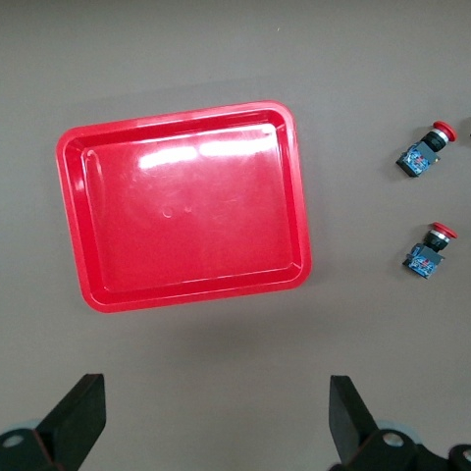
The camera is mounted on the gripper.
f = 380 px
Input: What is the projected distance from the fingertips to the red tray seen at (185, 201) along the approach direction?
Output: ~0.398m
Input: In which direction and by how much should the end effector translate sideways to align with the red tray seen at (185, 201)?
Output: 0.073m left
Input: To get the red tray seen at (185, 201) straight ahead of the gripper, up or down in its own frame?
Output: up
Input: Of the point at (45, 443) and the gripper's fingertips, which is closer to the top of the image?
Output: the gripper's fingertips
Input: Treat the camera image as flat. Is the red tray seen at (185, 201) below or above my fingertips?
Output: above
